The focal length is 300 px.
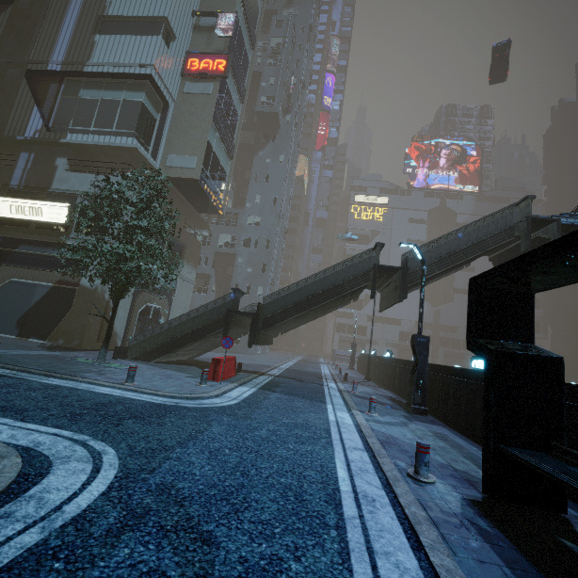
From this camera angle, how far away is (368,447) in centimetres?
673

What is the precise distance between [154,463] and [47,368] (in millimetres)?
7978

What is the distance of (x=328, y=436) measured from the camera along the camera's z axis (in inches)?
278

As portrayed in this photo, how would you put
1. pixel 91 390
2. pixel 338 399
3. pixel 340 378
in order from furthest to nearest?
pixel 340 378 → pixel 338 399 → pixel 91 390

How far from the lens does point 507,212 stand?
1471cm

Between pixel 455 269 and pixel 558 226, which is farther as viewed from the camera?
pixel 455 269

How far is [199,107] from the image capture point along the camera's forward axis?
21.7 metres

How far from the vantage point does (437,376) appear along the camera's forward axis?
11.8 metres

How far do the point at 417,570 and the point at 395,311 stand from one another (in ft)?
261

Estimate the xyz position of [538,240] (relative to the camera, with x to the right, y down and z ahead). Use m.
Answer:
(12.21, -2.37, 14.78)

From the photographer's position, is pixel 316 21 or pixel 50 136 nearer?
pixel 50 136

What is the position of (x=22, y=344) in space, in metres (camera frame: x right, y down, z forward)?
(-13.10, 2.70, 14.72)

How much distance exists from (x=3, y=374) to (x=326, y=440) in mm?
8972

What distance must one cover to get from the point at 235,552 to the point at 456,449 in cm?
679

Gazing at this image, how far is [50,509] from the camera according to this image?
120 inches

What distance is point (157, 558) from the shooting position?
2.63 metres

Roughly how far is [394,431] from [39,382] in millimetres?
9739

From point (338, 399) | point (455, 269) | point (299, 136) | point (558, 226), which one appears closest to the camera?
point (338, 399)

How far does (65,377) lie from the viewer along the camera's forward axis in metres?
9.01

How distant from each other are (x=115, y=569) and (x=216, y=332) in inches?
499

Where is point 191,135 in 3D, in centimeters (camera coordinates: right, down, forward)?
(-695, -1097, 2132)

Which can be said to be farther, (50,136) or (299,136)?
(299,136)

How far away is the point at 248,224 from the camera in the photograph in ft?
127
